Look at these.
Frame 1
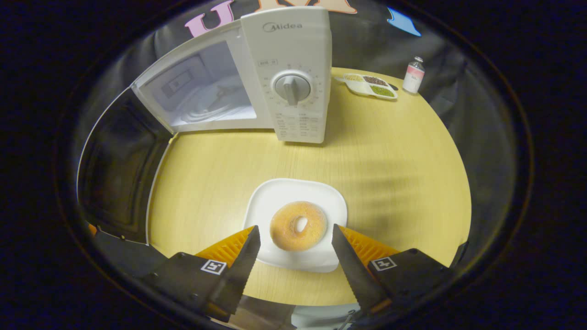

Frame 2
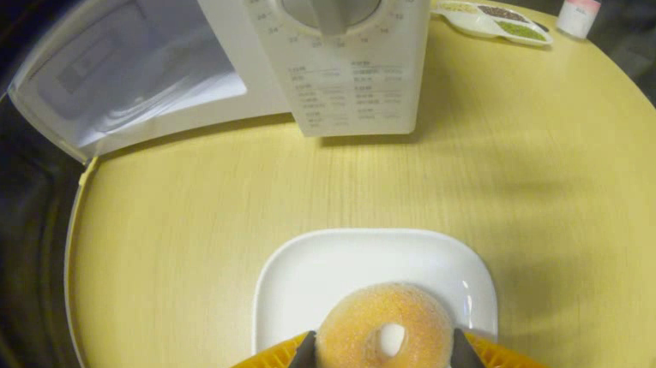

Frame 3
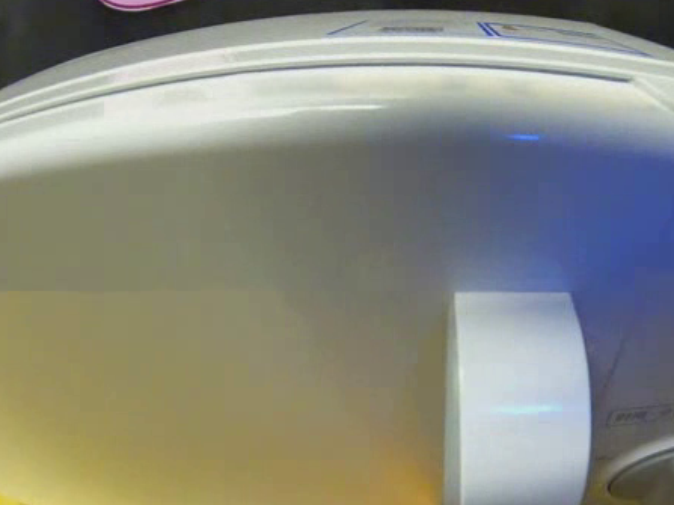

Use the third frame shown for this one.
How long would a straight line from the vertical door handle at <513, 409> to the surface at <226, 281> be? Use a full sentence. The distance separating the vertical door handle at <513, 409> and the surface at <226, 281> is roughly 2.0 in.
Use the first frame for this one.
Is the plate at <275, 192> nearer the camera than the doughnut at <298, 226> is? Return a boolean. false
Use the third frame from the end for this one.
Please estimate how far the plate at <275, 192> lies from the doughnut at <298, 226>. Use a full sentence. The 3D distance between the plate at <275, 192> and the doughnut at <298, 226> comes to 2.8 in.
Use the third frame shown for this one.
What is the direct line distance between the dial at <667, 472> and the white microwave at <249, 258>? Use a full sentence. The dial at <667, 472> and the white microwave at <249, 258> sit about 4.8 in from each other.
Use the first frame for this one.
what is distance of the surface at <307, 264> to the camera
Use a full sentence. The camera sees the surface at <307, 264> at a depth of 6.5 in.
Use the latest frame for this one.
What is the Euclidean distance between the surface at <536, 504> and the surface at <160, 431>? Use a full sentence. A straight line from the surface at <536, 504> to the surface at <160, 431> would be 4.0 in long.
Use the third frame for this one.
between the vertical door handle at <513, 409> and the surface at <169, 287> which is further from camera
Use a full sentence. Of the vertical door handle at <513, 409> and the surface at <169, 287>, the one with the larger depth is the surface at <169, 287>.
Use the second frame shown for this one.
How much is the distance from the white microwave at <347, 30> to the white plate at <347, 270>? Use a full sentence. The Euclidean distance from the white microwave at <347, 30> to the white plate at <347, 270> measures 6.1 in.
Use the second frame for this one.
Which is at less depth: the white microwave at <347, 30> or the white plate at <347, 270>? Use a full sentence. Of the two, the white microwave at <347, 30> and the white plate at <347, 270>, the one nearest the camera is the white microwave.
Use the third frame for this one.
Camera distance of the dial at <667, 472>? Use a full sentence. From where the picture was taken, the dial at <667, 472> is about 3.7 in away.
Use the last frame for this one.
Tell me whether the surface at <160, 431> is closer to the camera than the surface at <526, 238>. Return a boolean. false
